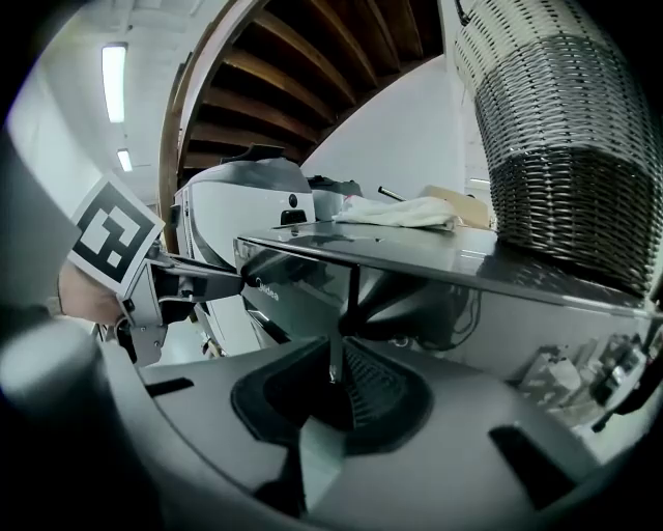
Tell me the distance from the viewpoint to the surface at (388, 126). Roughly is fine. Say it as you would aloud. One hundred fourteen centimetres.
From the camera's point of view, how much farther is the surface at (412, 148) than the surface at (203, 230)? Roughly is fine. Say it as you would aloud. Seventy-one centimetres.
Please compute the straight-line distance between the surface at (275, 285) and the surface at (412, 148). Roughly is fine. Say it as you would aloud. One hundred sixty-two centimetres.
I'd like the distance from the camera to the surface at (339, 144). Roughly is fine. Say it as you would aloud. One hundred forty-one centimetres.
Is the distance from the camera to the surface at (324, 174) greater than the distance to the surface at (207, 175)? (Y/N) Y.
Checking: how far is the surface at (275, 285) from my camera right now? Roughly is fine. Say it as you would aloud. Fourteen centimetres.
